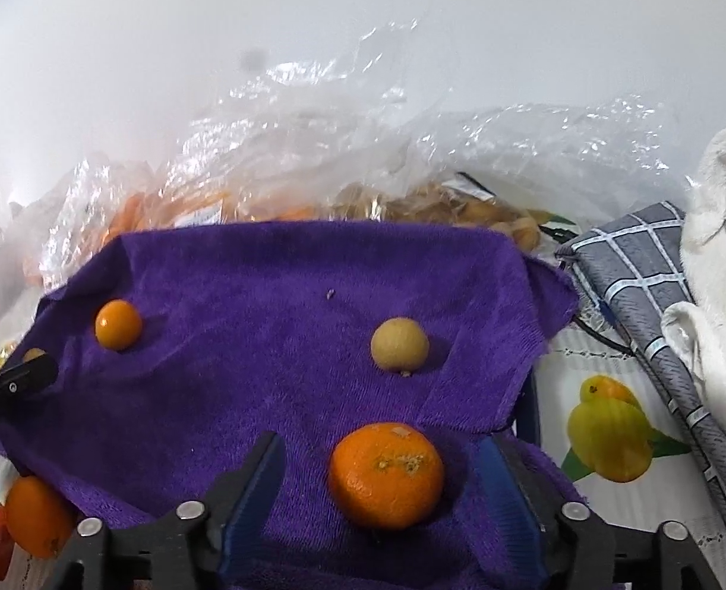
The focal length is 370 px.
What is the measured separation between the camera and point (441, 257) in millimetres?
222

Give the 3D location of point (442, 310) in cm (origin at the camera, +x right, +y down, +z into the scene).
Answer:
(4.6, 0.8, 20.8)

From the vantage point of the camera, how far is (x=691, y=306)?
129 millimetres

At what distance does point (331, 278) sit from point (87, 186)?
0.971ft

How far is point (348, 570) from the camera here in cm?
10.3

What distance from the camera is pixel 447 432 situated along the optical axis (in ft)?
0.47

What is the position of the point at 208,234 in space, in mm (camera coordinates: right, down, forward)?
(-117, -48, 261)

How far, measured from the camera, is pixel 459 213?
253mm

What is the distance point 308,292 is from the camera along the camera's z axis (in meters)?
0.24

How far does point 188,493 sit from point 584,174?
29.4 centimetres

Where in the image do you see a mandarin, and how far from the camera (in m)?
(386, 476), 0.108 m

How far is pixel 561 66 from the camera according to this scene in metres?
0.21

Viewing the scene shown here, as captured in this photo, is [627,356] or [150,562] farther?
[627,356]

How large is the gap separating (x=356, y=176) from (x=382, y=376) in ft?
0.47

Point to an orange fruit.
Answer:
(37, 515)

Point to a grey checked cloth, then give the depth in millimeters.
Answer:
(636,304), 160 millimeters

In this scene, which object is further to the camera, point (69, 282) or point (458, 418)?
point (69, 282)

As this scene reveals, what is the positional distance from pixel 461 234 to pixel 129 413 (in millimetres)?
223

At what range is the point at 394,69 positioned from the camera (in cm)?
23.1

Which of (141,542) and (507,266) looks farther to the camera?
(507,266)
